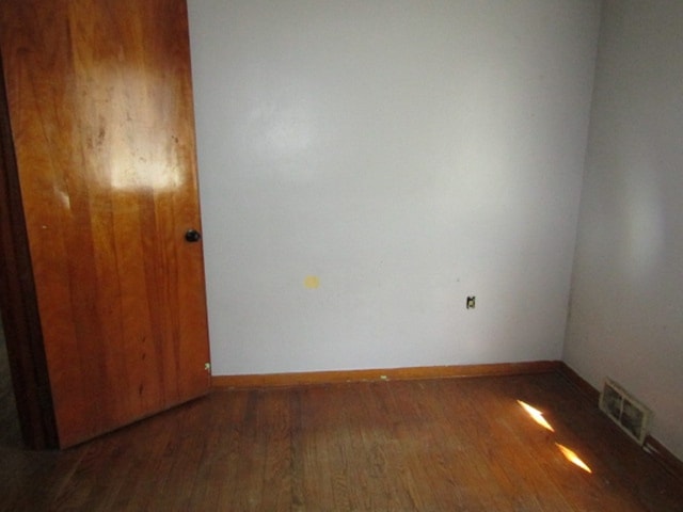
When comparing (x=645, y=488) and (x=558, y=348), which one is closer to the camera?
(x=645, y=488)

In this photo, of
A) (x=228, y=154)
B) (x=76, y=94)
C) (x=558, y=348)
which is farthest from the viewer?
(x=558, y=348)

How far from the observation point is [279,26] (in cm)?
214

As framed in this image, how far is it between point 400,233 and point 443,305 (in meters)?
0.52

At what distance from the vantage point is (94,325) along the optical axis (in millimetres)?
1989

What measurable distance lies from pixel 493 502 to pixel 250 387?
1.40 m

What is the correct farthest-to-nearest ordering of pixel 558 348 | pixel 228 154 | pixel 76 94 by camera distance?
pixel 558 348, pixel 228 154, pixel 76 94

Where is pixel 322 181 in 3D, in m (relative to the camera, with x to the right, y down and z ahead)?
(-0.10, -0.40, 2.34)

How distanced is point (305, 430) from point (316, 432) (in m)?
0.06

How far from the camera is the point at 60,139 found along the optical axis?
1.78 meters

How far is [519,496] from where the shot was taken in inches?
69.1

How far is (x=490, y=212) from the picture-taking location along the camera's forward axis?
8.14ft

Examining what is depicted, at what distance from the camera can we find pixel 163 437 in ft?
6.89

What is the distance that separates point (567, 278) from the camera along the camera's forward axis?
8.65 feet

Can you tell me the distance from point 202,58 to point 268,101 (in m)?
0.37

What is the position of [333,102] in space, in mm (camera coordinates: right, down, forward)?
(-41, -789, 2256)

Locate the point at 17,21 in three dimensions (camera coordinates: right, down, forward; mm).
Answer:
(-1209, -874, 1634)

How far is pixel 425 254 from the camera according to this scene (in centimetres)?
249

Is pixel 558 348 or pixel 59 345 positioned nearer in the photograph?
pixel 59 345

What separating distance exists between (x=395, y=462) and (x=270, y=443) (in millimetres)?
589

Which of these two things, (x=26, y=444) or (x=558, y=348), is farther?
(x=558, y=348)

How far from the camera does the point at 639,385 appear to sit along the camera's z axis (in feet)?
6.89

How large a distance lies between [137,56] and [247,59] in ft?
1.65
